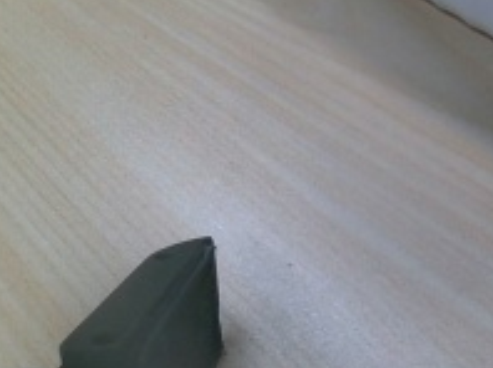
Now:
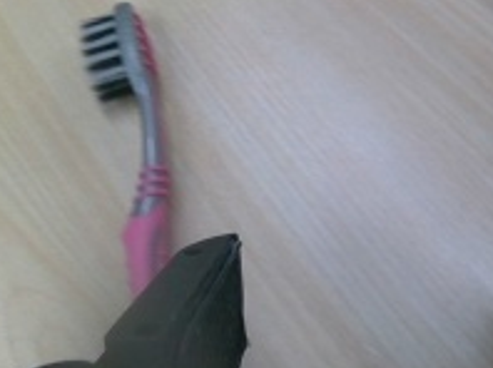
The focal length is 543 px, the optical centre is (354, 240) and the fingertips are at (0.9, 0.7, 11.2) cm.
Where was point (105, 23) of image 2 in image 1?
out of view
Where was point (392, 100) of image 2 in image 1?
[134, 75]
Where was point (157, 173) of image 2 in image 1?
out of view
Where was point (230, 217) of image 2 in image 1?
out of view
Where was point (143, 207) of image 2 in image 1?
out of view
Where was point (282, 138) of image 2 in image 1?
[9, 120]
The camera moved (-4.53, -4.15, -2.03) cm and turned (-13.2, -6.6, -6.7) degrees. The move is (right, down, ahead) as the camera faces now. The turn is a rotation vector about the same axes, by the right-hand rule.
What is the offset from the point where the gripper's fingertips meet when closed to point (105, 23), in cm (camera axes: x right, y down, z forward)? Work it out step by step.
Same point in image 1: out of view, so can't triangulate
Estimated depth ≈ 15.8 cm
Right of the camera = (x − centre x) × depth / focal length = (105 − 354) × 15.8 / 543 = -7.2 cm
Down from the camera = (y − centre y) × depth / focal length = (23 − 240) × 15.8 / 543 = -6.3 cm
From the fingertips = (right, down, depth) − fingertips = (-7.2, -6.3, 15.8) − (0.9, 0.7, 11.2) = (-8.1, -7.0, 4.6) cm
Between the fingers? no
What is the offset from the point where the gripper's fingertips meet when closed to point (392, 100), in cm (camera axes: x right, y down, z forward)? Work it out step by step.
Same point in image 1: (134, 75)
Lens distortion: small
Corrected for the turn = (134, 75) rotated by (13.2, 6.6, 6.7) degrees = (214, -88)
Disparity in y = -88 − 100 = -188 px
Pixels from centre = -88 − 240 = -328 px
Depth = (focal length × move down − pixels from centre × move ahead) / disparity = (543 × (-4.15) − (-328) × (-2.03)) / (-188) = (-2253.45 − 665.84) / (-188) = -2919.29 / (-188) = 15.5 cm
Right of the camera = (x − centre x) × depth / focal length = (392 − 354) × 15.5 / 543 = 1.1 cm
Down from the camera = (y − centre y) × depth / focal length = (100 − 240) × 15.5 / 543 = -4.0 cm
From the fingertips = (right, down, depth) − fingertips = (1.1, -4.0, 15.5) − (0.9, 0.7, 11.2) = (0.2, -4.7, 4.3) cm
Between the fingers? no
